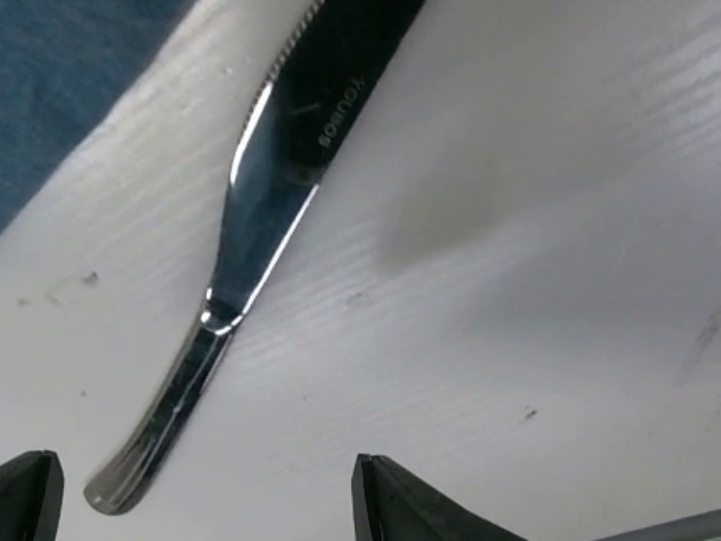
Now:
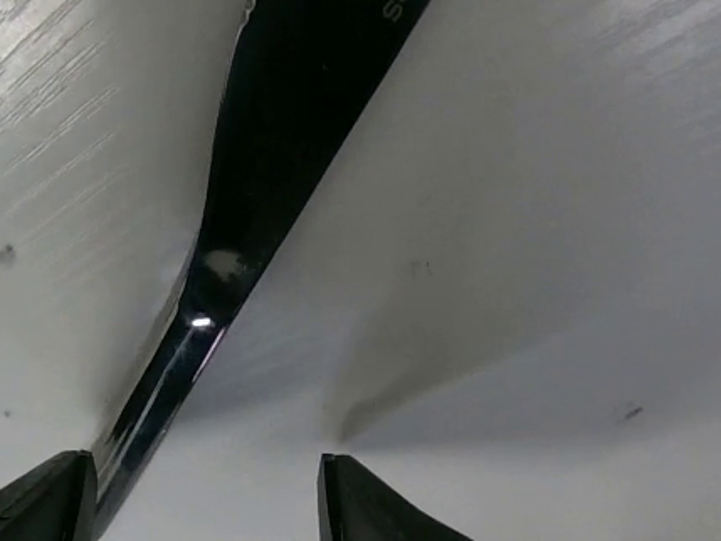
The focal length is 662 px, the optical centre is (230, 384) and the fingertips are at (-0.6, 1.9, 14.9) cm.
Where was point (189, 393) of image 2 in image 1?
[208, 383]
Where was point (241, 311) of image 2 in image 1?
[246, 322]
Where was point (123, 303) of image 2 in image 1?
[172, 312]
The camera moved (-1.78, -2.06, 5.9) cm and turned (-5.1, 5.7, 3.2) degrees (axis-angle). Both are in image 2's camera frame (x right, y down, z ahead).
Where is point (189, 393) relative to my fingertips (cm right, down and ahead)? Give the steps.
Match in image 1: (208, 383)
Lens distortion: small
With the camera's turn undone = (208, 383) rotated by (5.1, -5.7, -3.2) degrees = (140, 327)
Shift in y = 327 - 393 = -66 px
Pixels from centre = 327 - 384 = -57 px
Depth = (focal length * move down - pixels from centre * move ahead) / shift = (662 * (-2.06) - (-57) * 5.9) / (-66) = (-1363.72 - (-336.3)) / (-66) = -1027.42 / (-66) = 15.6 cm
Right of the camera = (x - centre x) * depth / focal length = (189 - 230) * 15.6 / 662 = -1.0 cm
Down from the camera = (y - centre y) * depth / focal length = (393 - 384) * 15.6 / 662 = 0.2 cm
From the fingertips = (right, down, depth) - fingertips = (-1.0, 0.2, 15.6) - (-0.6, 1.9, 14.9) = (-0.4, -1.7, 0.7) cm
Between the fingers? no
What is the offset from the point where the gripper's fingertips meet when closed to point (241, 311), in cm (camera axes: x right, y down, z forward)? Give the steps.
Match in image 1: (246, 322)
Lens distortion: small
With the camera's turn undone = (246, 322) rotated by (5.1, -5.7, -3.2) degrees = (175, 263)
Shift in x = 175 - 241 = -66 px
Pixels from centre = 175 - 230 = -55 px
Depth = (focal length * move right - pixels from centre * move ahead) / shift = (662 * (-1.78) - (-55) * 5.9) / (-66) = (-1178.36 - (-324.5)) / (-66) = -853.86 / (-66) = 12.9 cm
Right of the camera = (x - centre x) * depth / focal length = (241 - 230) * 12.9 / 662 = 0.2 cm
Down from the camera = (y - centre y) * depth / focal length = (311 - 384) * 12.9 / 662 = -1.4 cm
From the fingertips = (right, down, depth) - fingertips = (0.2, -1.4, 12.9) - (-0.6, 1.9, 14.9) = (0.8, -3.3, -2.0) cm
Between the fingers? no
